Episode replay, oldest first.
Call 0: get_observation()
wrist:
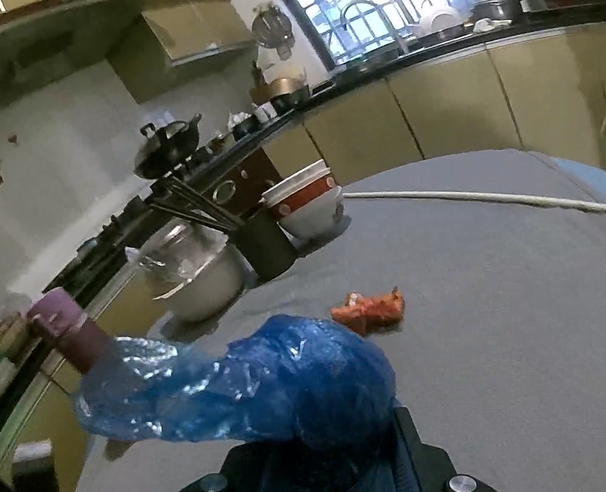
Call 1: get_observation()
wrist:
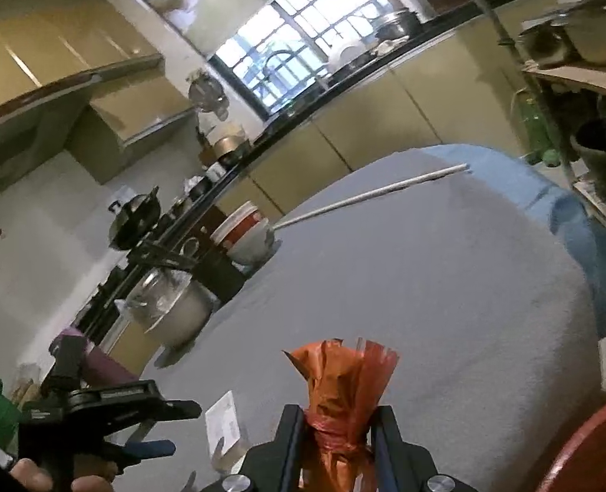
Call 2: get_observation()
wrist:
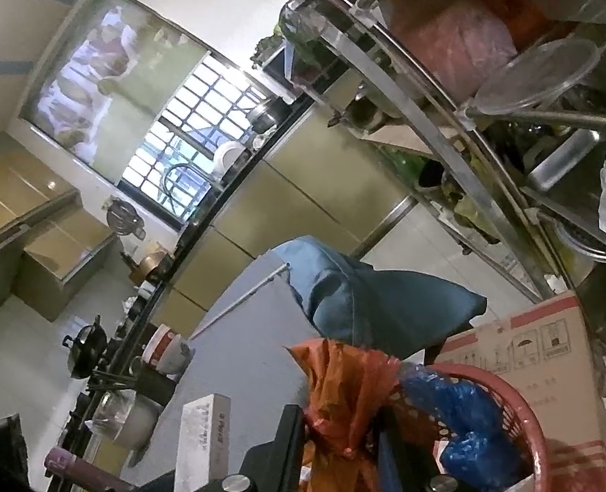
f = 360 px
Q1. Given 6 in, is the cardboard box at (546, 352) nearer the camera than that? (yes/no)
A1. No.

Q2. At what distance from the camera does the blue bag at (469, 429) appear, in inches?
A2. 9.5

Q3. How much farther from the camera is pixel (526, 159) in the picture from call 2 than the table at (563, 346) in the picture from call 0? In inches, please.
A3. 15.6

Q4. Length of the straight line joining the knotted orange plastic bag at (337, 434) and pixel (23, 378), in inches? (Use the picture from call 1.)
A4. 49.9

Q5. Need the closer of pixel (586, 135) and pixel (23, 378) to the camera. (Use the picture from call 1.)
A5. pixel (586, 135)

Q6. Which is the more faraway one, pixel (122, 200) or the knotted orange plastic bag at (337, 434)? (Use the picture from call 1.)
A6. pixel (122, 200)

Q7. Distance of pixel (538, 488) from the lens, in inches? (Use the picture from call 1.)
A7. 6.1

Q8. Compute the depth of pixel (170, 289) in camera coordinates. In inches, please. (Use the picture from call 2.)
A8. 76.8

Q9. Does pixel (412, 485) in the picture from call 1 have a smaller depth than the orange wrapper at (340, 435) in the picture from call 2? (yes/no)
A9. Yes.

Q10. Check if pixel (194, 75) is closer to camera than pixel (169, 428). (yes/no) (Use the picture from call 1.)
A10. No.

